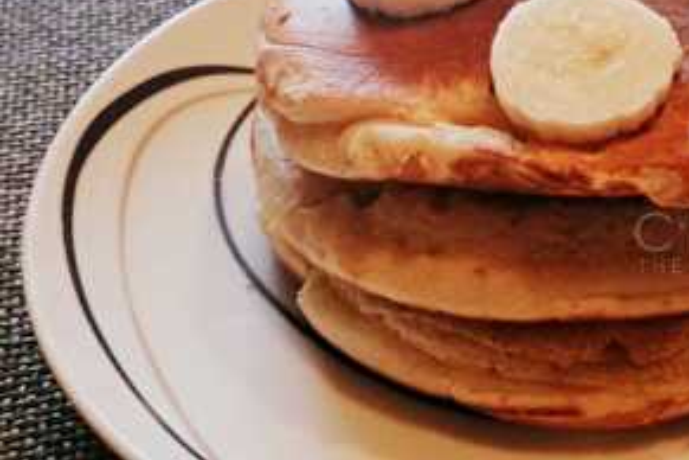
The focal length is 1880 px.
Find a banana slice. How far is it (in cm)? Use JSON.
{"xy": [583, 62], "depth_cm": 32.7}
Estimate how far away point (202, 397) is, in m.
0.337
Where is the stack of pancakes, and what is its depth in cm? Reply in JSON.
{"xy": [576, 221], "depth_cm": 33.0}
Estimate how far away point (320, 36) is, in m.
0.343
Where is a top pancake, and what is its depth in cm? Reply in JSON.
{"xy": [671, 157], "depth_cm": 31.7}
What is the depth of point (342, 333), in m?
0.344
